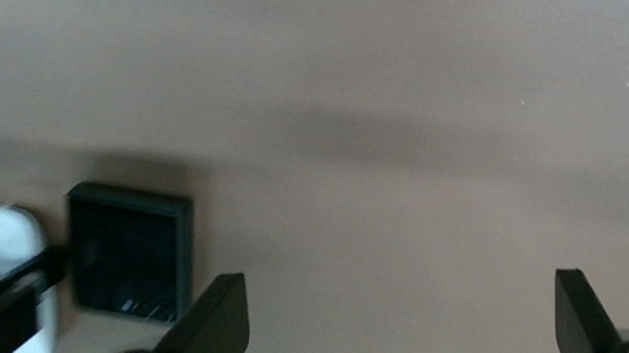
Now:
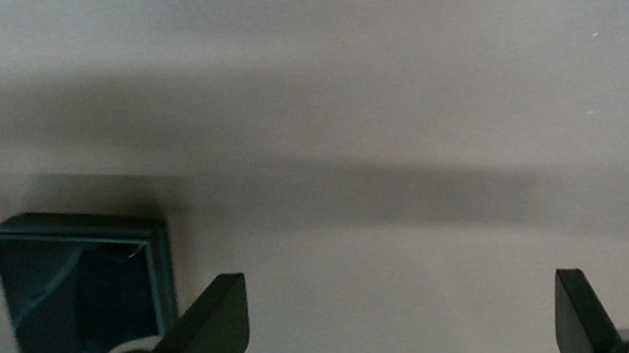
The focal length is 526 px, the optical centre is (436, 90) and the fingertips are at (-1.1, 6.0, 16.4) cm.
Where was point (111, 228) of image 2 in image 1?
[151, 200]
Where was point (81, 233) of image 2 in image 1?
[128, 202]
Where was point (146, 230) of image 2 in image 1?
[178, 205]
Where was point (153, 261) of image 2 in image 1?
[181, 234]
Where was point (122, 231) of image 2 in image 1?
[159, 204]
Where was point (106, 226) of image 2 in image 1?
[147, 198]
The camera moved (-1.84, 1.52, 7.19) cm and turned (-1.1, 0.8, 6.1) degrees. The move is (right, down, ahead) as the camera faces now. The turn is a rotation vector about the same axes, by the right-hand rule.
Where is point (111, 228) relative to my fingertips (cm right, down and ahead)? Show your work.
Same point in image 1: (151, 200)
Lens distortion: small
Corrected for the turn = (151, 200) rotated by (1.1, -0.8, -6.1) degrees = (156, 220)
Disparity in x = 156 - 111 = 45 px
Pixels from centre = 156 - 436 = -280 px
Depth = (focal length * move right - pixels from centre * move ahead) / disparity = (526 * (-1.84) - (-280) * 7.19) / 45 = (-967.84 - (-2013.2)) / 45 = 1045.36 / 45 = 23.2 cm
Right of the camera ≈ -14.6 cm
Down from the camera ≈ 6.2 cm
From the fingertips = (right, down, depth) - fingertips = (-14.6, 6.2, 23.2) - (-1.1, 6.0, 16.4) = (-13.5, 0.2, 6.8) cm
Is that point where the fingertips would close? no
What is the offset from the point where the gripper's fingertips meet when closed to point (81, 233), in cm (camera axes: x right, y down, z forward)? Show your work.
Same point in image 1: (128, 202)
Lens distortion: small
Corrected for the turn = (128, 202) rotated by (1.1, -0.8, -6.1) degrees = (133, 225)
Disparity in x = 133 - 81 = 52 px
Pixels from centre = 133 - 436 = -303 px
Depth = (focal length * move right - pixels from centre * move ahead) / disparity = (526 * (-1.84) - (-303) * 7.19) / 52 = (-967.84 - (-2178.57)) / 52 = 1210.73 / 52 = 23.3 cm
Right of the camera ≈ -15.9 cm
Down from the camera ≈ 6.4 cm
From the fingertips = (right, down, depth) - fingertips = (-15.9, 6.4, 23.3) - (-1.1, 6.0, 16.4) = (-14.8, 0.4, 6.9) cm
Is that point where the fingertips would close? no
